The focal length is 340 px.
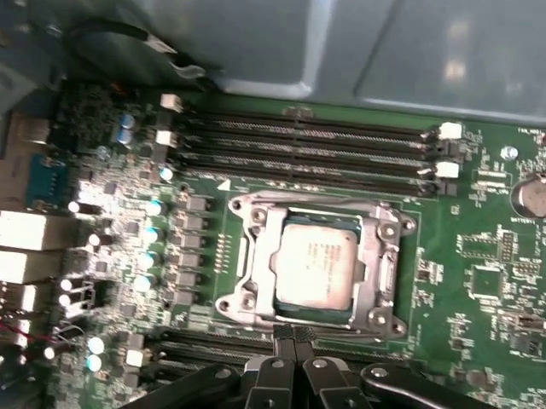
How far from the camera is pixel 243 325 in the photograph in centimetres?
18.3

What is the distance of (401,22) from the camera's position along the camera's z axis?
118 millimetres

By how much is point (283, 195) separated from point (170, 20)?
0.099m

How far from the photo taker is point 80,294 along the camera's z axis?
184 millimetres

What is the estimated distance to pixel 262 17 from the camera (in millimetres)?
132

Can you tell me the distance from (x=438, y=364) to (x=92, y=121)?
0.238 metres

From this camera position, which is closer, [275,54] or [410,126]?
[275,54]

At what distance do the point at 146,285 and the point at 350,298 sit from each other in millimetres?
109

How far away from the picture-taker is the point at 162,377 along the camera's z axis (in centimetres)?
17.9

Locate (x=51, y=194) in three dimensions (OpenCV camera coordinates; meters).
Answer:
(-0.126, -0.008, 0.190)

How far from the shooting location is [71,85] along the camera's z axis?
0.648 ft

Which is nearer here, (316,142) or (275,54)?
(275,54)

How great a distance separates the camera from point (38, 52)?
14.6cm

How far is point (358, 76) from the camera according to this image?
6.29 inches

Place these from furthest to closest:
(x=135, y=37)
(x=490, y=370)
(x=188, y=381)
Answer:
(x=490, y=370), (x=135, y=37), (x=188, y=381)

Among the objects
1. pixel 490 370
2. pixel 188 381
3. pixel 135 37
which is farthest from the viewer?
pixel 490 370

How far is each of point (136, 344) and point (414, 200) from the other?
0.541ft

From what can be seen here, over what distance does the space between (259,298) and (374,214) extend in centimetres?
7.7

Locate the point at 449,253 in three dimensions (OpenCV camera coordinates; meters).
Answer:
(0.096, 0.024, 0.183)

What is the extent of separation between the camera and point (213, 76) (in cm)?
18.7

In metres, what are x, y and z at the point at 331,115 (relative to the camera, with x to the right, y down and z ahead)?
(0.033, -0.053, 0.191)

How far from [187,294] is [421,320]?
127 millimetres
